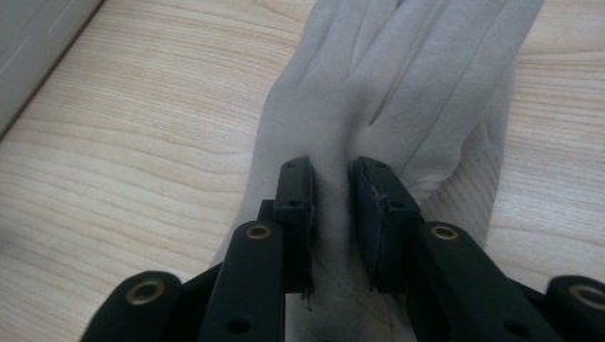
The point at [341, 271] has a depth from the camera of 9.3 cm.
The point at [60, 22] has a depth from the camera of 18.6 cm.
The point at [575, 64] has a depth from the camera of 13.2 cm.
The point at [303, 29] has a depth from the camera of 16.8 cm.
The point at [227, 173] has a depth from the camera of 14.2 cm.
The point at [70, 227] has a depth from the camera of 14.6 cm.
